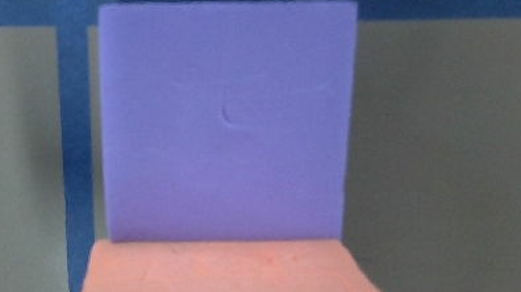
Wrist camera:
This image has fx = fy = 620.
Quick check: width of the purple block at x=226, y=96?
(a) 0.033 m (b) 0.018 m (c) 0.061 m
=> (c) 0.061 m
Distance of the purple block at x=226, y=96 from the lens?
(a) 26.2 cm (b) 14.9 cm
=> (b) 14.9 cm
